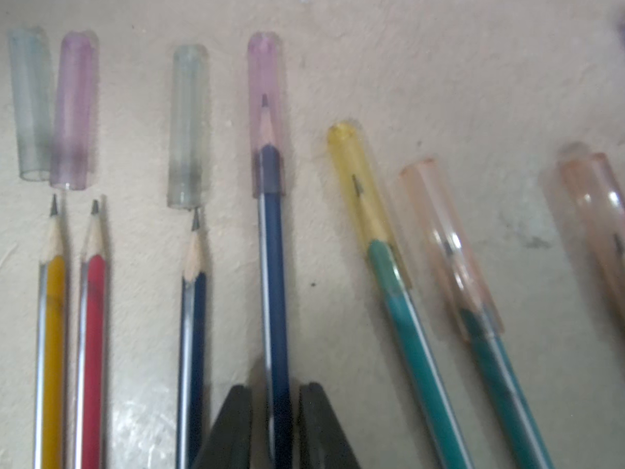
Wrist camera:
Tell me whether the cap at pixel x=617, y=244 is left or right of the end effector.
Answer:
Right, that's it.
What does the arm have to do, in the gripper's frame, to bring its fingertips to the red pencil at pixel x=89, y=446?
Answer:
The red pencil at pixel x=89, y=446 is 5.3 cm left, 1.2 cm down and 0.2 cm back.
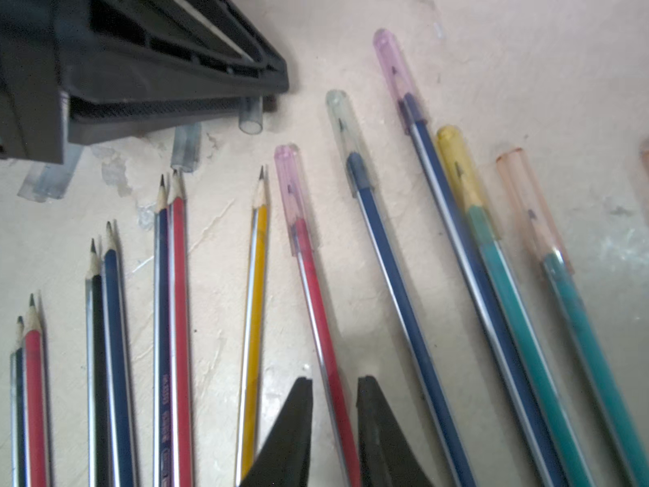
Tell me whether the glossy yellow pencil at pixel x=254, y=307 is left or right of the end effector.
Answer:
Left, that's it.
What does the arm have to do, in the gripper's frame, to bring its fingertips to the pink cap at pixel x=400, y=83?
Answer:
The pink cap at pixel x=400, y=83 is 2.8 cm right, 9.2 cm up and 7.5 cm forward.
